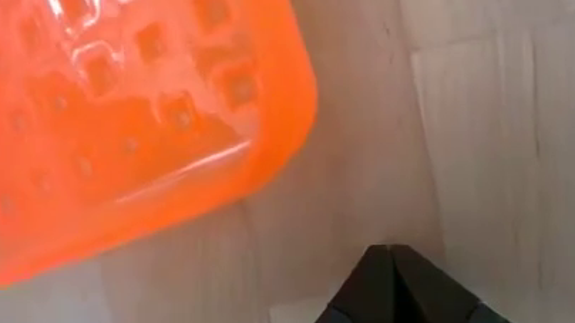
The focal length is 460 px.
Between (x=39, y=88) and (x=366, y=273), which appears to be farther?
(x=39, y=88)

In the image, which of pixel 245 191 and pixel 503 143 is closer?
pixel 503 143

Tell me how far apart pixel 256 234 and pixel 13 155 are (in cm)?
7.0

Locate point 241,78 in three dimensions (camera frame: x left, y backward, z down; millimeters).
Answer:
(10, -109, -19)

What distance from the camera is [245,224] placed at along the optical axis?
0.384 feet

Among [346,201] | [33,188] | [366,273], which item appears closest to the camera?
[366,273]

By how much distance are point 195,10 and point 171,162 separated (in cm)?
3.6

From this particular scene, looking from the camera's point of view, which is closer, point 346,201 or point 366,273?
point 366,273

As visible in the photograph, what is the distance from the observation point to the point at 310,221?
0.11 m

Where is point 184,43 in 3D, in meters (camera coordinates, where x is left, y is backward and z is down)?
(0.023, -0.112, -0.027)

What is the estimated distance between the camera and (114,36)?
11.7 cm

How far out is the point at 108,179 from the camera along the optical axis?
4.87 inches

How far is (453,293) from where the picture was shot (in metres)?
0.08

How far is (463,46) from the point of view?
98 millimetres

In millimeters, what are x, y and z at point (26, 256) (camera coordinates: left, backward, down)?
(72, -136, 27)

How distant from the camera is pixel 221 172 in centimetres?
11.4

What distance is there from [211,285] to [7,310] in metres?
0.07

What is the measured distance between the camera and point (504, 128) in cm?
9.5

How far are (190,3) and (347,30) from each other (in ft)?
0.12

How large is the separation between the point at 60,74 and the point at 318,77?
0.07 m

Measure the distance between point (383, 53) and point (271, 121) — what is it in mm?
30

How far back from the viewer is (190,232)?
0.12 metres

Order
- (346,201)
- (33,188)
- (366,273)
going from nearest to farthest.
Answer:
(366,273), (346,201), (33,188)
